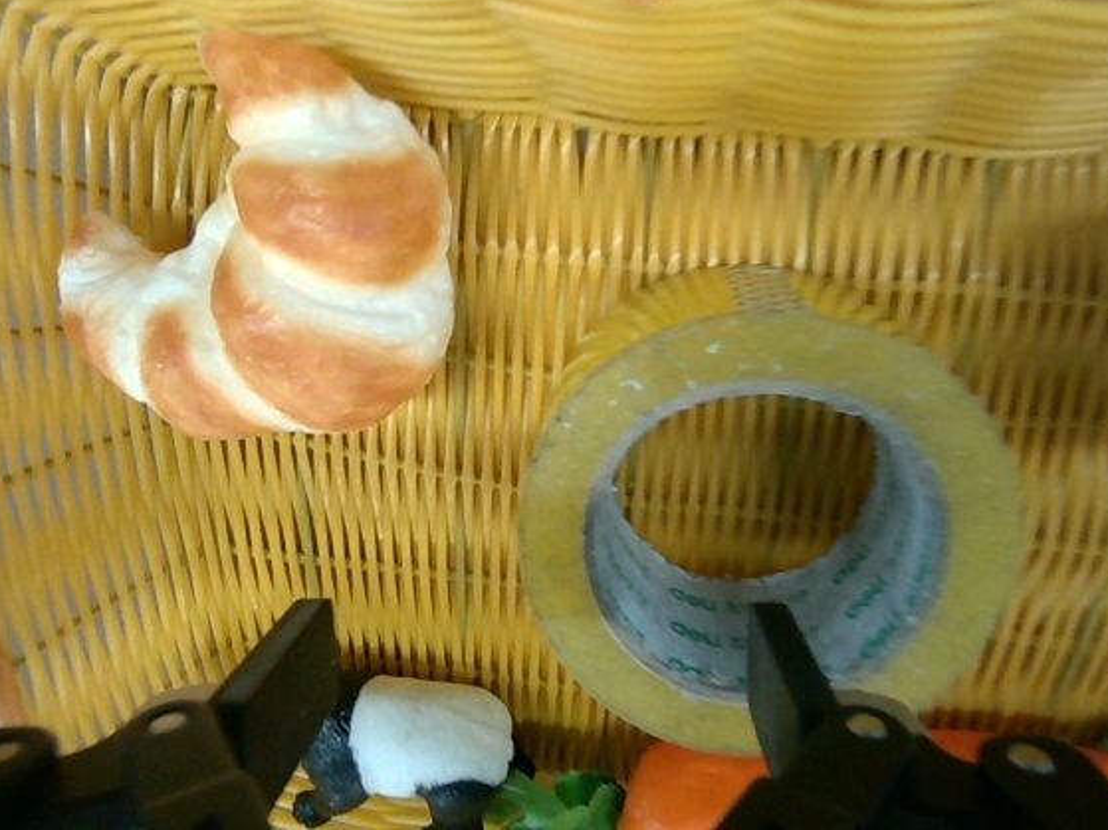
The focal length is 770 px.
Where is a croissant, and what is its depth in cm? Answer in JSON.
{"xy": [288, 296], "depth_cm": 16.0}
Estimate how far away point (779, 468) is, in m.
0.22
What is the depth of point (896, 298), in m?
0.20
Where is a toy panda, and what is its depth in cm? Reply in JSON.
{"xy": [425, 739], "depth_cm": 22.0}
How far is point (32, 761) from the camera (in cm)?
9.8
